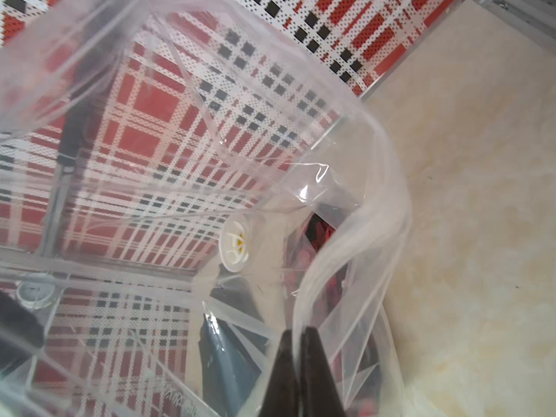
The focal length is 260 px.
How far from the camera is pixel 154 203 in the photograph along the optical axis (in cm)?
71.9

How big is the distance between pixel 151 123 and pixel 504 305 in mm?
653

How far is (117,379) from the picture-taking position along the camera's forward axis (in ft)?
2.69

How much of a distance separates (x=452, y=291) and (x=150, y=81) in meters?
0.59

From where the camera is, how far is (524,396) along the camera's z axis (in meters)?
0.24

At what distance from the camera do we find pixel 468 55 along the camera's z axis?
1.254 feet

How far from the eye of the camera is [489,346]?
0.28 m

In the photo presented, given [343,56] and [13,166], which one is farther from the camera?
[13,166]

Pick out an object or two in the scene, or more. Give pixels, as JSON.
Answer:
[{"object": "round white valve disc", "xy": [234, 245]}]

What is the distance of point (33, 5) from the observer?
41.3 cm

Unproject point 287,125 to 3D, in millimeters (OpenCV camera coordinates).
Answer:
(23, -178, 591)

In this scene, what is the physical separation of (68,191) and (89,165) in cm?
14.2

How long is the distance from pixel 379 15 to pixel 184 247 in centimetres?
76.5

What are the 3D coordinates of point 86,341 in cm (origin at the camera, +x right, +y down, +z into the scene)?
(-56.1, 36.5, 82.2)

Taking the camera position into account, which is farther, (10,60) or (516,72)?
(10,60)

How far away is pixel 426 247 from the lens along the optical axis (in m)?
0.36

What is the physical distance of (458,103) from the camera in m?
0.38

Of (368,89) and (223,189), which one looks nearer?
(368,89)
